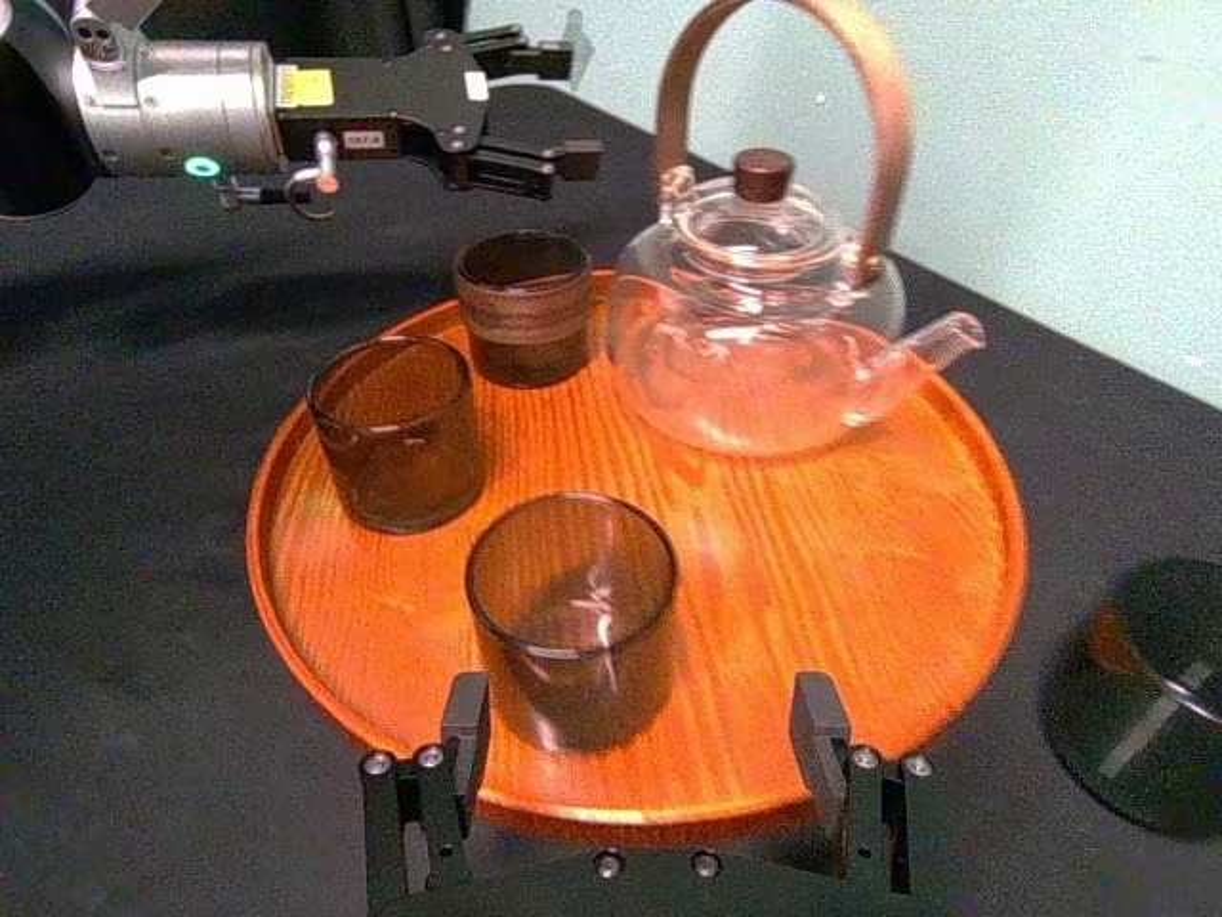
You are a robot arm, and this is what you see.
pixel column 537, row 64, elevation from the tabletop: 13.4 centimeters
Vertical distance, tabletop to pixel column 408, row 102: 13.3 centimeters
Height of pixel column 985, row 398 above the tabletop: 0.0 centimeters
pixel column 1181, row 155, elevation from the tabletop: 10.6 centimeters
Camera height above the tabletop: 23.8 centimeters
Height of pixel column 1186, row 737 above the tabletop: 4.5 centimeters
